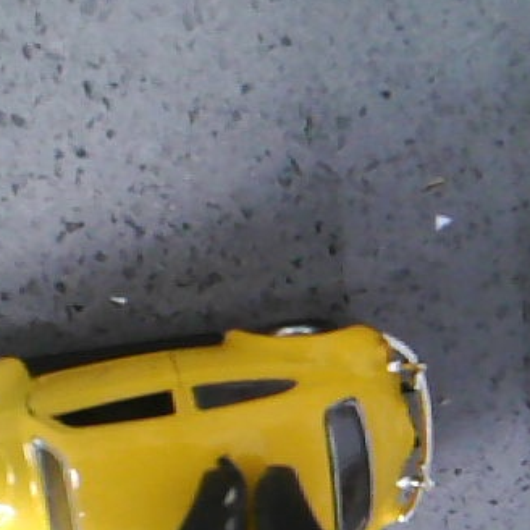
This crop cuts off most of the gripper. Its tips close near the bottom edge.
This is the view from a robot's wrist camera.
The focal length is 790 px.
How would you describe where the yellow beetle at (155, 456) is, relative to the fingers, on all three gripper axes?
1.4 centimetres to the left, 0.5 centimetres up and 1.0 centimetres forward
